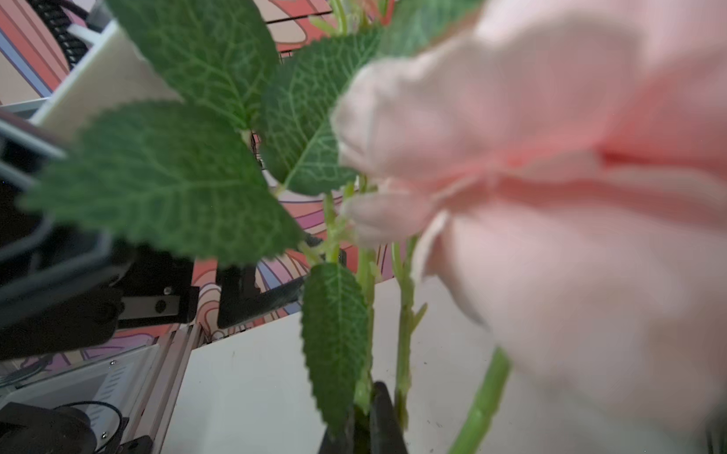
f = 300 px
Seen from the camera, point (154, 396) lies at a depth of 0.425 metres.
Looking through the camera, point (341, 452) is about 0.063 metres away.
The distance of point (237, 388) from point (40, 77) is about 0.471 metres.
